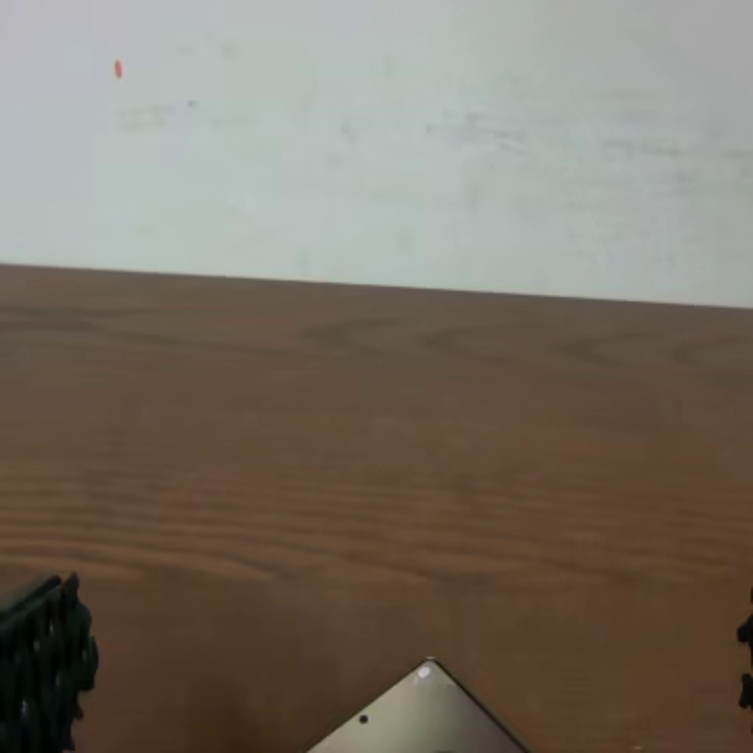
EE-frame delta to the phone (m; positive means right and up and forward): (+0.00, -0.16, +0.10)
